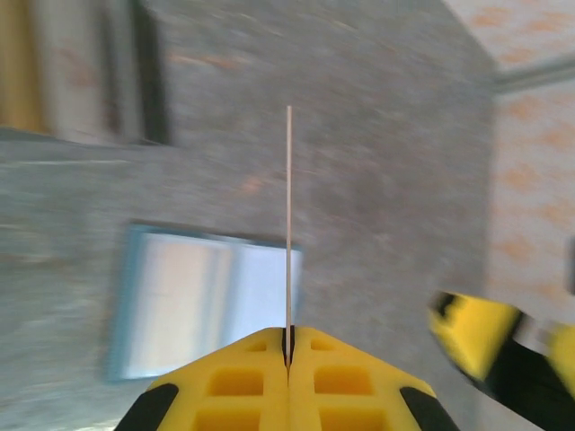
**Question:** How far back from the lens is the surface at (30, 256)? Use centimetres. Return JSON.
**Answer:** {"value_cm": 19.9}

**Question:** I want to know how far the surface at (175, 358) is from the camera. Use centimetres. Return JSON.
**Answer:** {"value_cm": 24.7}

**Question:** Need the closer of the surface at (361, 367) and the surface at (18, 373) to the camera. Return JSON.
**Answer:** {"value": "surface at (361, 367)"}

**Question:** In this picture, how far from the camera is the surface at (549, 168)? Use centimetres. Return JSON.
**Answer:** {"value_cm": 65.7}

